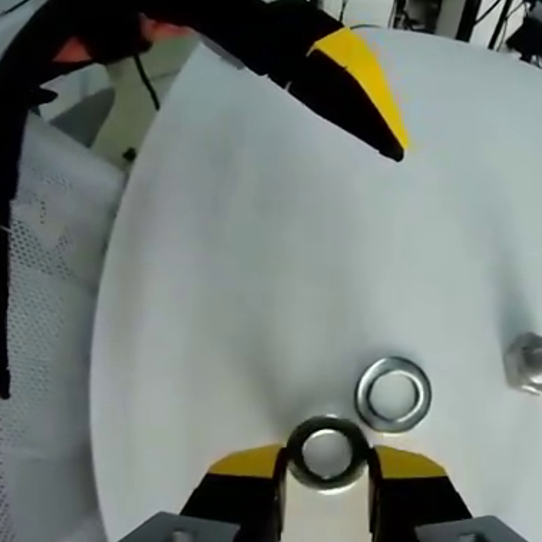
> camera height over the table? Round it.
roughly 14cm
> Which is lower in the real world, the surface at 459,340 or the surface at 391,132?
the surface at 459,340
